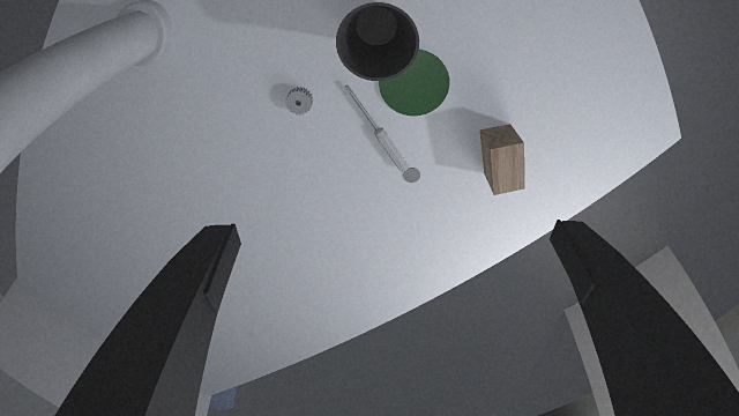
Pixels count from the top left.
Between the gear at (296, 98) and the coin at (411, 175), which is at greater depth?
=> The coin.
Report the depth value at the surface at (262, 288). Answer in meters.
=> 0.683 m.
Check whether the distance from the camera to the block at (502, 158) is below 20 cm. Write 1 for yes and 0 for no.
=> 0
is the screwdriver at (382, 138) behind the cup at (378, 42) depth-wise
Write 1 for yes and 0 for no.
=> 1
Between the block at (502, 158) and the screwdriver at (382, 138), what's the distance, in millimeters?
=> 159 mm.
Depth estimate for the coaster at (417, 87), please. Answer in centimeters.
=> 42.1 cm.
